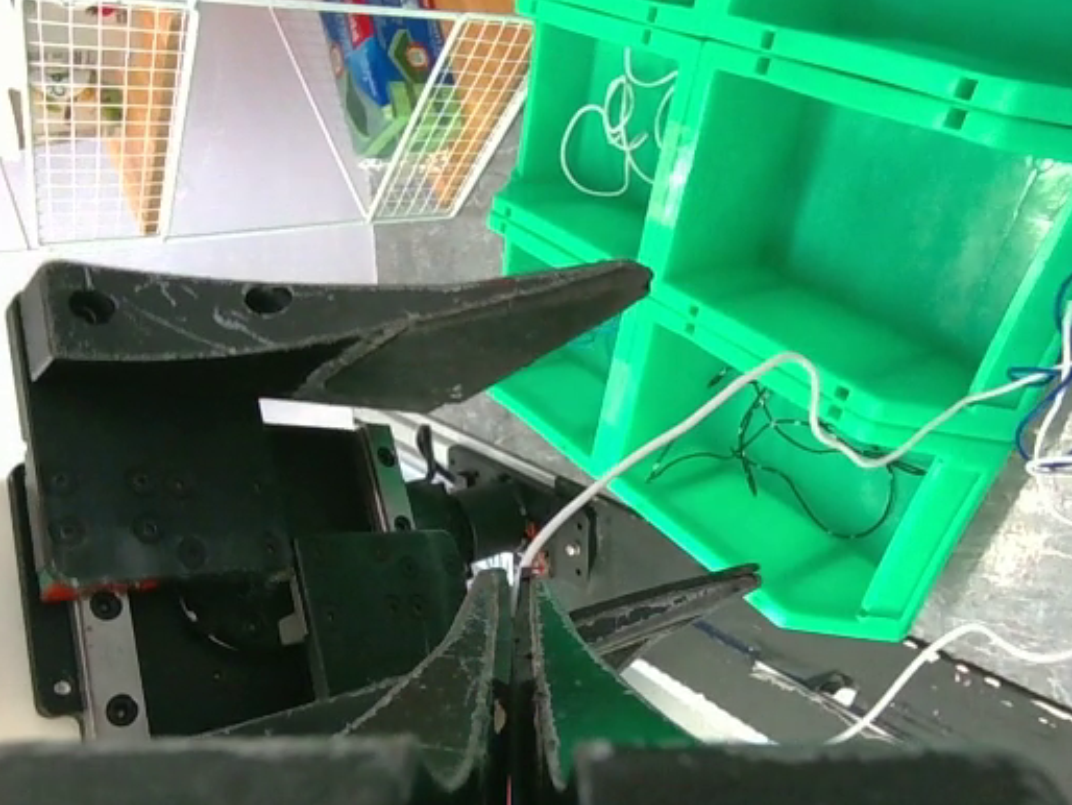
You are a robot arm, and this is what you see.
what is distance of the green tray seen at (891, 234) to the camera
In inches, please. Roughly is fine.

15 in

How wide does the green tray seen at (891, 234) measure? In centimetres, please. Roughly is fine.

13 cm

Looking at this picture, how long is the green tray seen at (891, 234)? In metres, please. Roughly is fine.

0.18 m

